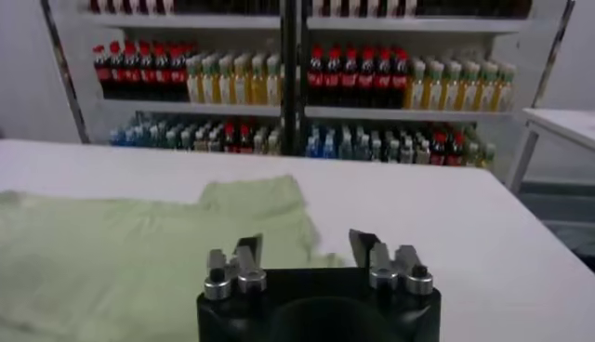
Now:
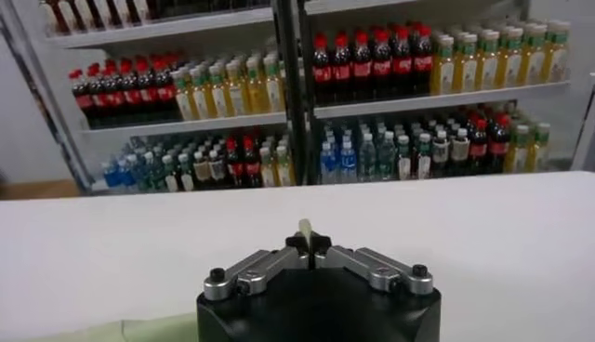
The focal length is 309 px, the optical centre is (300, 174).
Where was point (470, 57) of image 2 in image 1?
[437, 82]
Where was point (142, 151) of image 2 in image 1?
[148, 125]
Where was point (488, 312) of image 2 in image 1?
[387, 227]
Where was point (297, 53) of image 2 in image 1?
[296, 58]
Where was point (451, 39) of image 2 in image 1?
[423, 65]
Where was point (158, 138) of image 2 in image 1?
[163, 115]
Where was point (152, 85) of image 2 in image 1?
[167, 68]
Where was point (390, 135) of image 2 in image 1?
[366, 138]
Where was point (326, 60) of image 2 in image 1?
[320, 68]
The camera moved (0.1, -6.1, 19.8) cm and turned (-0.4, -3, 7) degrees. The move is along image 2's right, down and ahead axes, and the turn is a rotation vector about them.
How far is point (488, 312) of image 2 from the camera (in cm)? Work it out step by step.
In image 1: (387, 227)
Lens distortion: small
Corrected for the turn = (387, 227) rotated by (0.4, 3, -7) degrees = (410, 213)
Disparity in y = 213 - 312 = -99 px
Pixels from centre = 213 - 174 = 39 px
Depth = (focal length × move down - pixels from centre × move ahead) / disparity = (309 × (-6.1) - 39 × 19.8) / (-99) = (-1884.9 - 772.2) / (-99) = -2657.1 / (-99) = 26.8 cm
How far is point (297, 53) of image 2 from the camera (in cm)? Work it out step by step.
In image 1: (296, 58)
Lens distortion: small
Corrected for the turn = (296, 58) rotated by (0.4, 3, -7) degrees = (298, 56)
Disparity in y = 56 - 53 = 3 px, too small to triangulate
Depth by eye ≈ 100.5 cm
